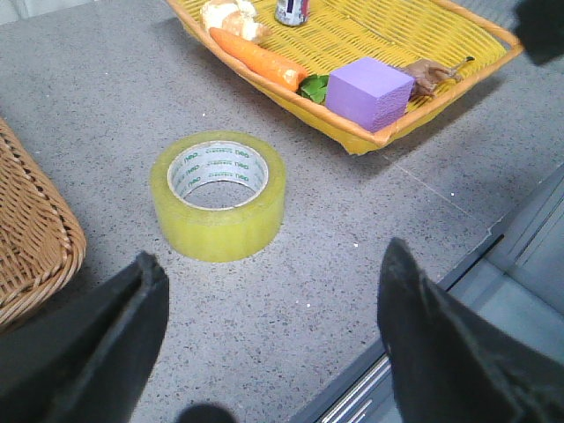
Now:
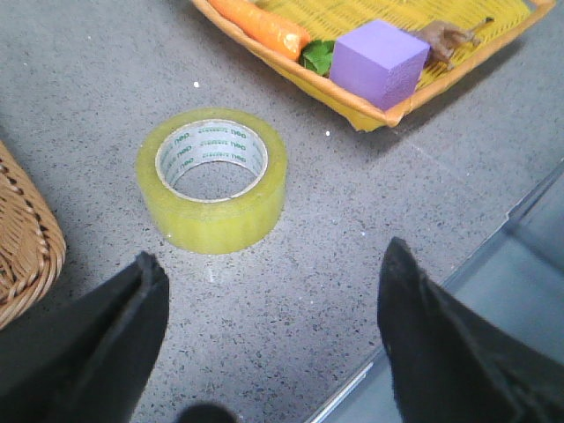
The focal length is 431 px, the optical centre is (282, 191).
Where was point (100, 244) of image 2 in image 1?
[113, 252]
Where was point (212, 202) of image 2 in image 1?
[218, 210]
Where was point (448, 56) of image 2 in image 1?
[432, 89]
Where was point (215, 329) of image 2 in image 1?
[218, 328]
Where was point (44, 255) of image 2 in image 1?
[67, 249]
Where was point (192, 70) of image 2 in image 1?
[200, 102]
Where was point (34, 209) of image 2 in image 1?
[59, 211]
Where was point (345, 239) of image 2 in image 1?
[339, 250]
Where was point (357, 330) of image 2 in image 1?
[350, 330]
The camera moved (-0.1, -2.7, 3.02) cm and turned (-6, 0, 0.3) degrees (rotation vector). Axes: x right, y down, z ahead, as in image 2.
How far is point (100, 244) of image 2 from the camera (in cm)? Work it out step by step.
Match in image 1: (113, 252)
Lens distortion: small
Without the rotation = (113, 252) rotated by (6, 0, -0.3) degrees = (115, 207)
Parallax in y = 207 - 244 = -37 px
Pixels from centre = 207 - 191 = 16 px
Depth = (focal length · move down - pixels from centre · move ahead) / parallax = (431 · (-2.7) - 16 · 3.02) / (-37) = (-1163.7 - 48.32) / (-37) = -1212.02 / (-37) = 32.8 cm
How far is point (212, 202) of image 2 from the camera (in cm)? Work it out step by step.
Match in image 1: (218, 210)
Lens distortion: small
Without the rotation = (218, 210) rotated by (6, 0, -0.3) degrees = (218, 165)
Parallax in y = 165 - 202 = -37 px
Pixels from centre = 165 - 191 = -26 px
Depth = (focal length · move down - pixels from centre · move ahead) / parallax = (431 · (-2.7) - (-26) · 3.02) / (-37) = (-1163.7 - (-78.52)) / (-37) = -1085.18 / (-37) = 29.3 cm
